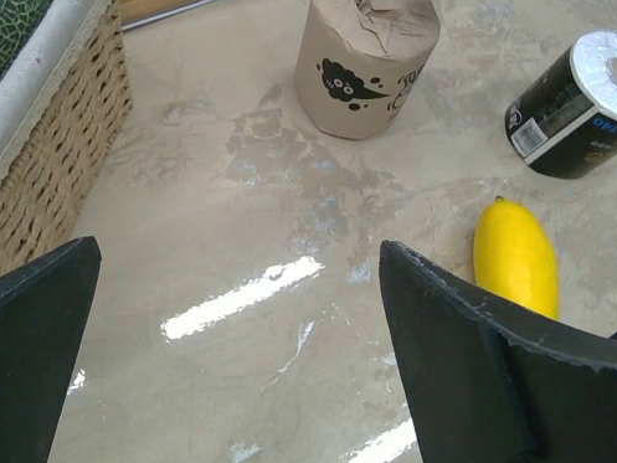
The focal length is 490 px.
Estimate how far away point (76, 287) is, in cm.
13.0
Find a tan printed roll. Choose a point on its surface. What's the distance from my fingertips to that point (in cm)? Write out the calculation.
Where the fingertips would meet: at (236, 251), depth ≈ 14.8 cm
Tan printed roll: at (373, 25), depth ≈ 37.3 cm
Ahead = object depth − fingertip depth = 37.3 − 14.8 = 22.5 cm
Right of the fingertips ≈ 9.3 cm
Down from the fingertips ≈ -13.7 cm
Straight-line distance = √(ahead² + right² + down²) = √(22.5² + 9.3² + (-13.7)²) = 27.9 cm
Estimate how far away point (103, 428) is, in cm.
32.1
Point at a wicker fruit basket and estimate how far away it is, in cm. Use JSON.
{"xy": [3, 204], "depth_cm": 25.8}
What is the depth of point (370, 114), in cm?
42.3
